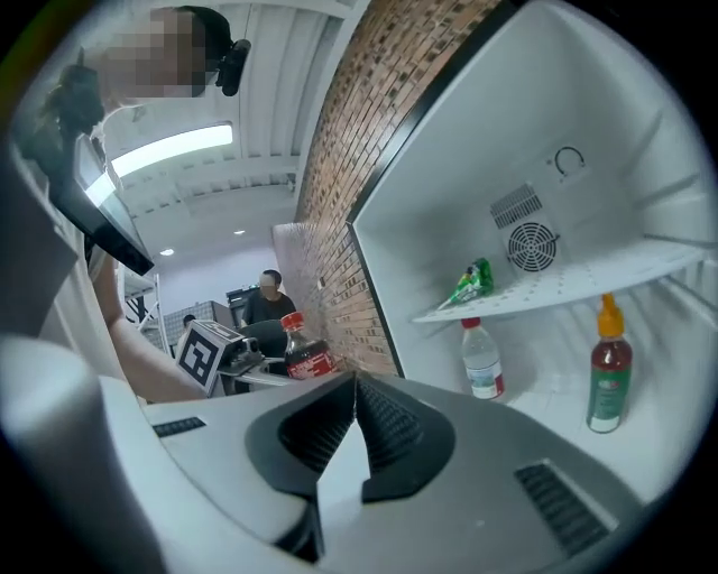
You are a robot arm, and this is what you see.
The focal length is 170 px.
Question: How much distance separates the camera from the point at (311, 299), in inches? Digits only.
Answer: 91.3

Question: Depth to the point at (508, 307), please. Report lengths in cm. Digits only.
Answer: 13.7

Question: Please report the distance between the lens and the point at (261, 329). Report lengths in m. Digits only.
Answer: 0.791

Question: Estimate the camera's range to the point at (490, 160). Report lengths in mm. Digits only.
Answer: 168

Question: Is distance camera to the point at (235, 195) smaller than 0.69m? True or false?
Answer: False

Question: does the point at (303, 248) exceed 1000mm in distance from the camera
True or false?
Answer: True

